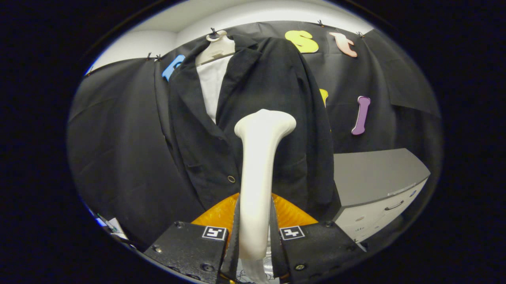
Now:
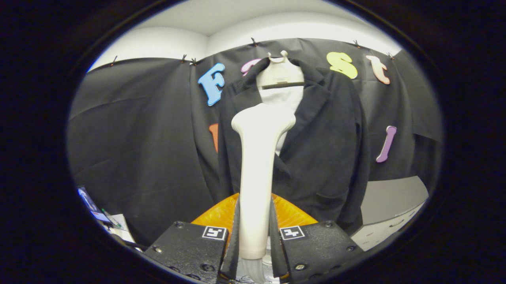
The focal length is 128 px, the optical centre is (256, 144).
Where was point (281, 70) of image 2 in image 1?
[218, 46]
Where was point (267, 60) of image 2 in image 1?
[207, 40]
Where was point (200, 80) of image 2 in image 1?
[163, 74]
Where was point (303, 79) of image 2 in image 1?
[234, 48]
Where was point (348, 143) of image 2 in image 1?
[290, 100]
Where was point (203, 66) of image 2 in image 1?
[167, 60]
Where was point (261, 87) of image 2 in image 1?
[199, 65]
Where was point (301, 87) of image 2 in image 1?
[232, 55]
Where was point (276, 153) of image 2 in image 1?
[213, 121]
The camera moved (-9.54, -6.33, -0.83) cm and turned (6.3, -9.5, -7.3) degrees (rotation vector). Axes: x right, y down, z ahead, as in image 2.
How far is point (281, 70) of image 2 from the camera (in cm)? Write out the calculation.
In image 1: (218, 46)
Lens distortion: too large to triangulate
Depth by eye ~ 28.5 cm
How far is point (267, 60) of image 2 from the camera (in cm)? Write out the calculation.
In image 1: (207, 40)
Lens distortion: too large to triangulate
Depth by eye ~ 29.9 cm
